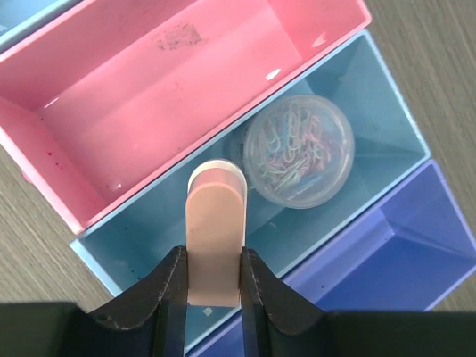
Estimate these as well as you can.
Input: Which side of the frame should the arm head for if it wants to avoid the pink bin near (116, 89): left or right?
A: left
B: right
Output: B: right
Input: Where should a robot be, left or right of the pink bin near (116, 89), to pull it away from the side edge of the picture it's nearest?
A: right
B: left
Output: A: right
